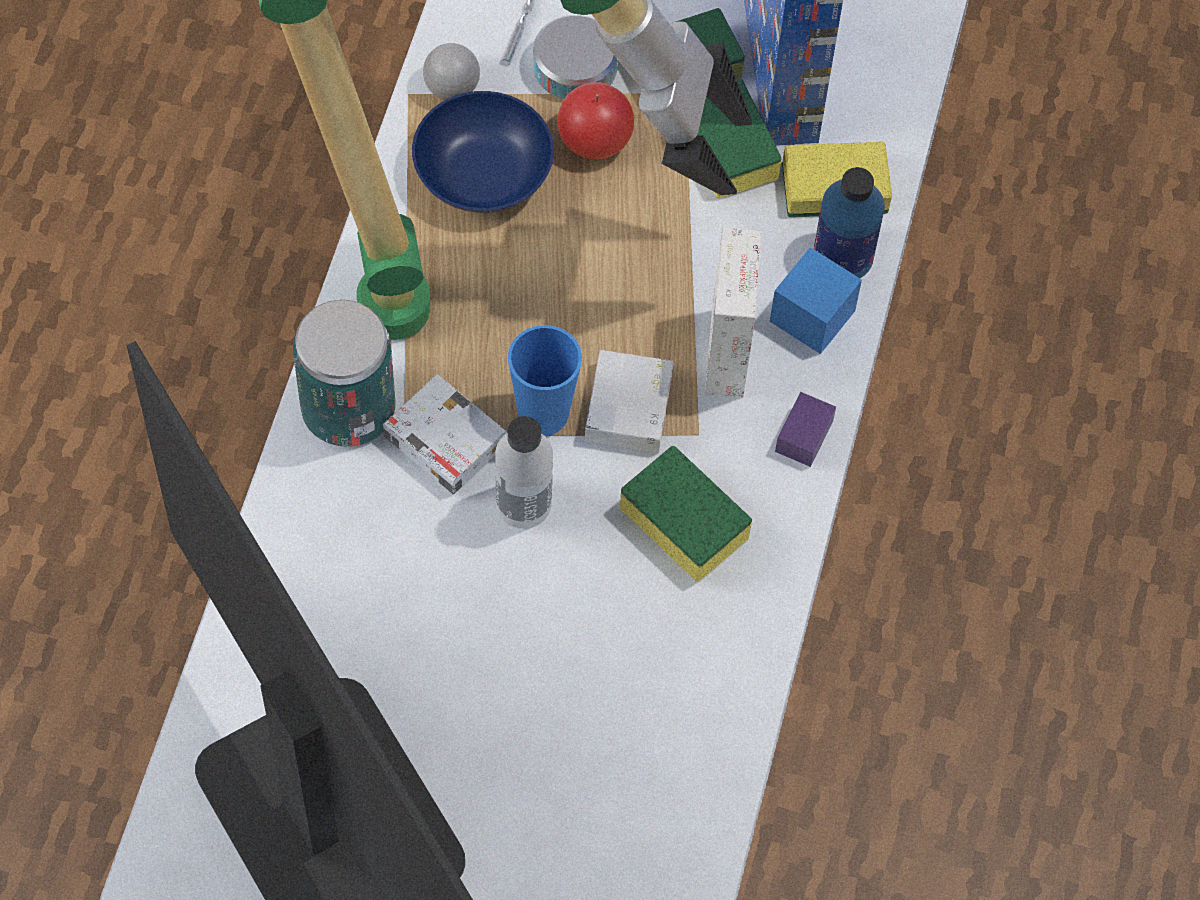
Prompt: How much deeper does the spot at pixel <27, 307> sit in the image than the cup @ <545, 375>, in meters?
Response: The range offset of the spot at pixel <27, 307> beyond the cup @ <545, 375> is 0.80 m.

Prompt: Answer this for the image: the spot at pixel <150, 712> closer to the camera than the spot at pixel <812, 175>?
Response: nope

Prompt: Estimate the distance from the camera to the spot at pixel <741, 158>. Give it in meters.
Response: The estimated depth of the spot at pixel <741, 158> from the camera is 2.84 m.

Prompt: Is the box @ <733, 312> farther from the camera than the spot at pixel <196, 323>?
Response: nope

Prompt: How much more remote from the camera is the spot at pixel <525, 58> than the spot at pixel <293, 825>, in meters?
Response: From the viewpoint, the spot at pixel <525, 58> is farther than the spot at pixel <293, 825> by approximately 0.39 m.

